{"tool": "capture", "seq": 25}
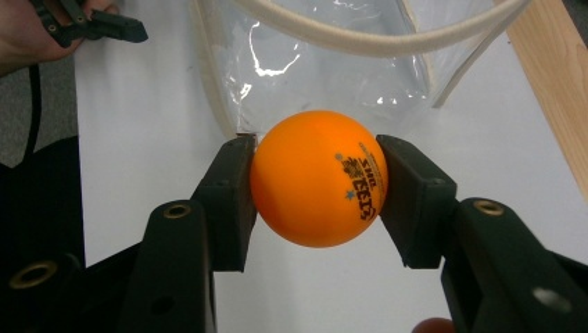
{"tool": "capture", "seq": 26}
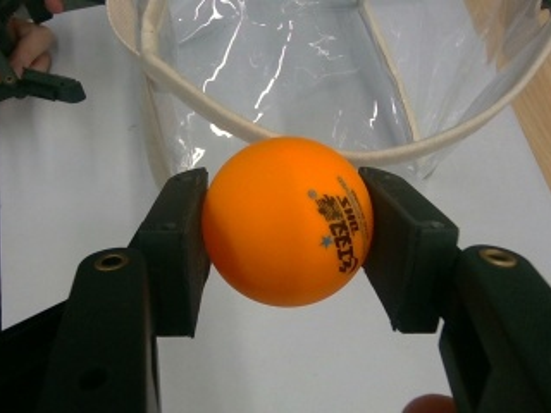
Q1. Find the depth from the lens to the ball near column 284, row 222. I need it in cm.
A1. 8.5 cm, roughly.

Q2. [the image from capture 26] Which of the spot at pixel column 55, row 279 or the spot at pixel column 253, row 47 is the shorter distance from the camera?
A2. The spot at pixel column 55, row 279, I think.

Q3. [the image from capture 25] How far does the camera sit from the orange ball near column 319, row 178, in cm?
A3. The orange ball near column 319, row 178 sits about 8.4 cm away.

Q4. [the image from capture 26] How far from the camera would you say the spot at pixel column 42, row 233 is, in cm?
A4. About 32.2 cm.

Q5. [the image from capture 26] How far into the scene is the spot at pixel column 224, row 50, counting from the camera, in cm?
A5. Somewhere near 37.7 cm.

